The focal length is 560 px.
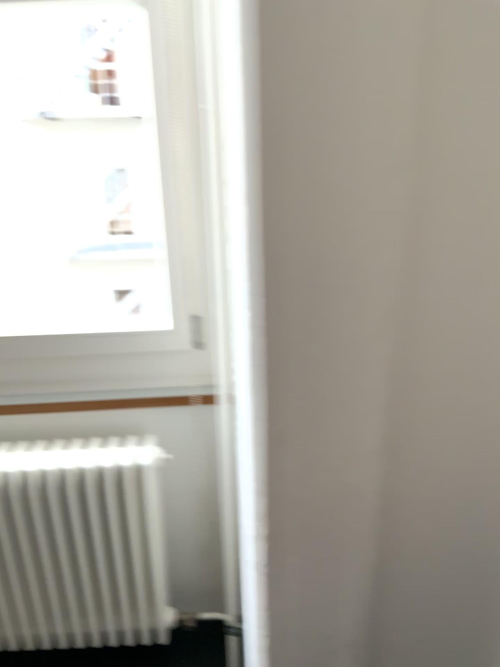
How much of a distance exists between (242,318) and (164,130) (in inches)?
19.8

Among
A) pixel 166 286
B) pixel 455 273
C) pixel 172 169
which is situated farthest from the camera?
pixel 166 286

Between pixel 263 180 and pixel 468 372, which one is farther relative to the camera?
pixel 468 372

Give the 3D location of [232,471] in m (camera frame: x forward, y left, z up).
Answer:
(1.47, 0.05, -0.38)

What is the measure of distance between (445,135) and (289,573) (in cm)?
77

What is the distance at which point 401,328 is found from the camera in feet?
2.83

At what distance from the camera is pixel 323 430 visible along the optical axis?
2.96 feet

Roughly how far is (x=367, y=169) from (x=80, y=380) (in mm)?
985

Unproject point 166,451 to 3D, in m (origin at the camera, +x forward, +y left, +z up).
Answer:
(1.53, 0.22, -0.34)

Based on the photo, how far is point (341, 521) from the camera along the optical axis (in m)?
0.96

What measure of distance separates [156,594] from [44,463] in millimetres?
500

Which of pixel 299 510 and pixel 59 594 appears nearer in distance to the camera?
pixel 299 510

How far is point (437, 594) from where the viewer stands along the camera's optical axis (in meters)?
1.07

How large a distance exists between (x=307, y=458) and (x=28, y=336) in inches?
33.2

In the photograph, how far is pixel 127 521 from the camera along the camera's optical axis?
1424 millimetres

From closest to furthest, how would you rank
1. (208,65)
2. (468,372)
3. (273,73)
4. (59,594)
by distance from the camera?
(273,73), (468,372), (208,65), (59,594)

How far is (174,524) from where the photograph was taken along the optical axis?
1617 millimetres

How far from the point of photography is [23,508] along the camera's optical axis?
54.6 inches

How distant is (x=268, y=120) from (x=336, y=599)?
84cm

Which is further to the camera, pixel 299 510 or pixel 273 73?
pixel 299 510

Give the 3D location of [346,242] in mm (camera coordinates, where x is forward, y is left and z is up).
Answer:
(796, -138, 119)

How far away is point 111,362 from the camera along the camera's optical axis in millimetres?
1447

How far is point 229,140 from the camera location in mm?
1235
